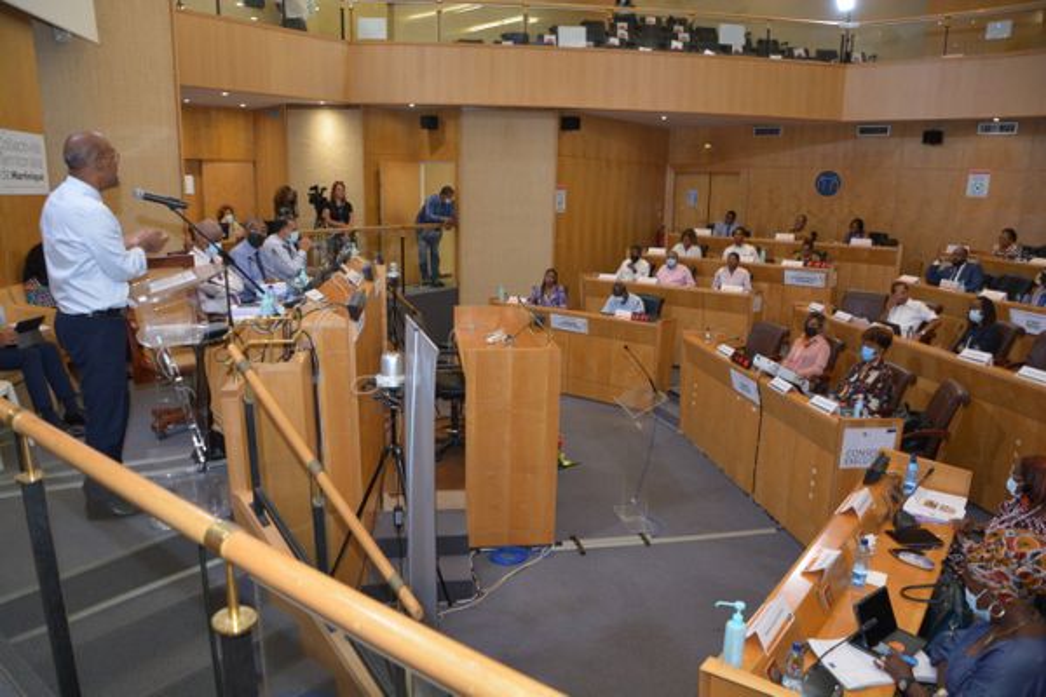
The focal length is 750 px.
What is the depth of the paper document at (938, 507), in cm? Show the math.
Endpoints: (905, 500), (965, 514)
Real span: about 33.5 cm
Span in pixels = sqrt((965 - 905)^2 + (514 - 500)^2) = 62 px
Depth = focal length * real span / span in pixels = 750 * 33.5 / 62 = 405.2 cm
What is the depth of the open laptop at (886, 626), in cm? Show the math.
Endpoints: (851, 640), (922, 640)
Real span: about 28.9 cm
Span in pixels = 922 - 851 = 71 px
Depth = focal length * real span / span in pixels = 750 * 28.9 / 71 = 305.3 cm
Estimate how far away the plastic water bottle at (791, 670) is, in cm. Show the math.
Endpoints: (797, 641), (792, 690)
Real span: about 18.2 cm
Span in pixels = sqrt((797 - 792)^2 + (690 - 641)^2) = 49 px
Depth = focal length * real span / span in pixels = 750 * 18.2 / 49 = 278.6 cm
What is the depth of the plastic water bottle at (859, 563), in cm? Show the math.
Endpoints: (865, 535), (858, 586)
Real span: about 24.2 cm
Span in pixels = sqrt((865 - 858)^2 + (586 - 535)^2) = 51 px
Depth = focal length * real span / span in pixels = 750 * 24.2 / 51 = 355.9 cm
